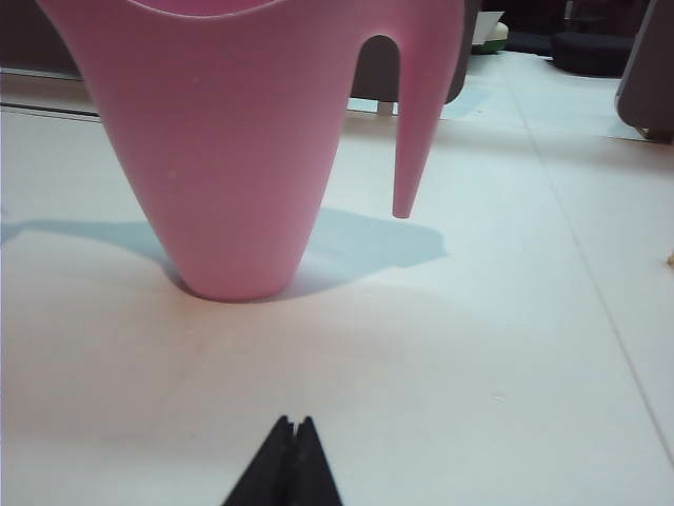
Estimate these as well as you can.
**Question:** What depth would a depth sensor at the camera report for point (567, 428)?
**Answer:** ~26.3 cm

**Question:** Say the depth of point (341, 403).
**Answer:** ~26.8 cm

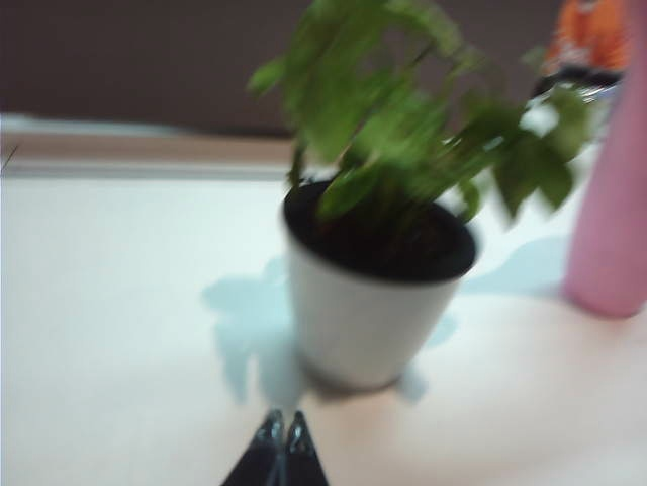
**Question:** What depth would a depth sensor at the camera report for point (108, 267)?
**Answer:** ~41.7 cm

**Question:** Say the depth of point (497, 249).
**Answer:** ~54.7 cm

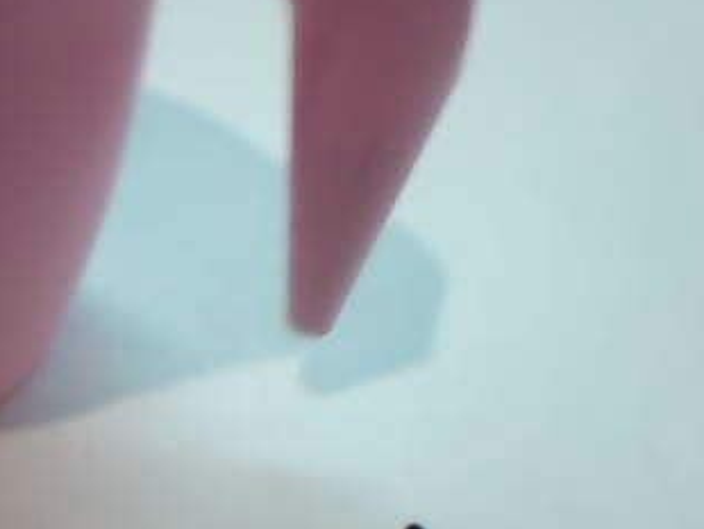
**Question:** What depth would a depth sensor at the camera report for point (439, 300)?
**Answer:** ~34.3 cm

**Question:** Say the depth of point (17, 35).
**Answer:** ~15.9 cm

